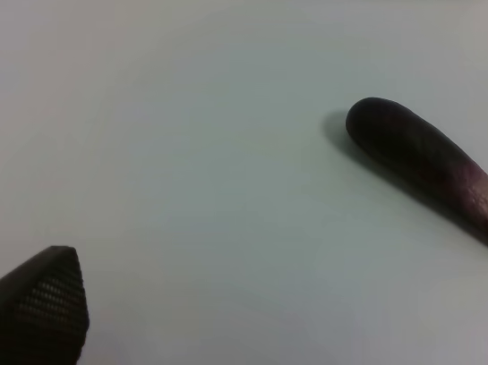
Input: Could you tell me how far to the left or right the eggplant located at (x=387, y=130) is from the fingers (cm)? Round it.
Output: 7 cm to the right
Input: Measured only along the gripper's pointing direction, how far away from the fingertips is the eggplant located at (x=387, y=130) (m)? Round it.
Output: around 0.27 m
